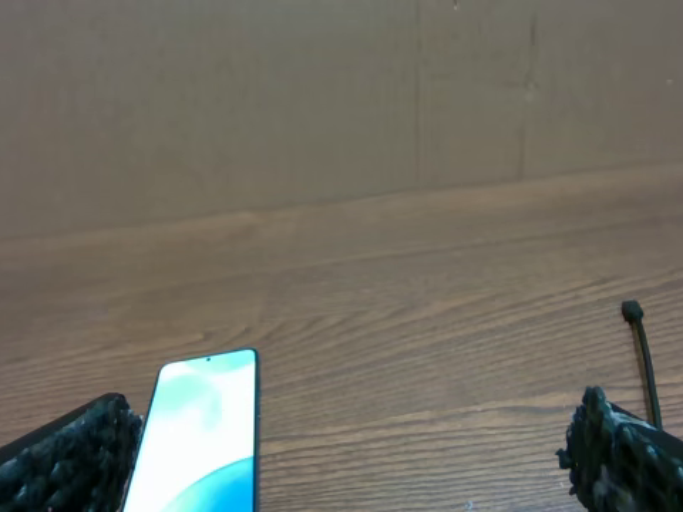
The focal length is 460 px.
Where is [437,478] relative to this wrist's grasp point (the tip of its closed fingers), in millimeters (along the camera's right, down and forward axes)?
(53, 96, 170)

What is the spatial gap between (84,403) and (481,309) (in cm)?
32.2

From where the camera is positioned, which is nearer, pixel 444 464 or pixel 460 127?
pixel 444 464

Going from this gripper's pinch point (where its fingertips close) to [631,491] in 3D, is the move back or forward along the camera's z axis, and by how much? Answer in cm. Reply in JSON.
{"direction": "back", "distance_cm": 1.7}

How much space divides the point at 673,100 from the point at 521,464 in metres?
0.596

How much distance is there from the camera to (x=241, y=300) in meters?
0.444

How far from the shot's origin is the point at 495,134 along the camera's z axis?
2.007ft

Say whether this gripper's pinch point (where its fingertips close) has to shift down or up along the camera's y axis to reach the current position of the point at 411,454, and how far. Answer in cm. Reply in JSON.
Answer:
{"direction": "down", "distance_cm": 8.7}

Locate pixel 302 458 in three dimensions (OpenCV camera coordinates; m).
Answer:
(-0.024, 0.126, 0.287)

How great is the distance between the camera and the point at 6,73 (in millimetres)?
528

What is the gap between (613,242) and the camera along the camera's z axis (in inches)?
18.45

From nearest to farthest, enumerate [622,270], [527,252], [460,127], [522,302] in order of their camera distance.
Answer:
[522,302] < [622,270] < [527,252] < [460,127]

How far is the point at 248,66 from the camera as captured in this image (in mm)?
546

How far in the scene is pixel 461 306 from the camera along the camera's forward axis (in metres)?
0.403

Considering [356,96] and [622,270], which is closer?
[622,270]

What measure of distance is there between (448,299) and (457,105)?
11.69 inches

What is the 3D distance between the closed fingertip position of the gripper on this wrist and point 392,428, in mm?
220

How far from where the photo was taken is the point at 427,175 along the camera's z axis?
629 millimetres

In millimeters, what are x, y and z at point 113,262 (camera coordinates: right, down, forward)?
(-260, 7, 536)

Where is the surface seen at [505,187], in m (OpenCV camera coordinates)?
(0.224, -0.094, 0.620)

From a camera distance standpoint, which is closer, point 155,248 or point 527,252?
point 527,252

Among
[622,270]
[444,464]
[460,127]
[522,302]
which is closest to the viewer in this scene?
[444,464]

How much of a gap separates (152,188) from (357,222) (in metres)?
0.269

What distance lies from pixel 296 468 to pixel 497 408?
0.136 meters

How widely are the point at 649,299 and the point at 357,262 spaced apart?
26.9 centimetres

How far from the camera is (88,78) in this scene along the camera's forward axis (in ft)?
1.762

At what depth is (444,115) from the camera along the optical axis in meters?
0.594
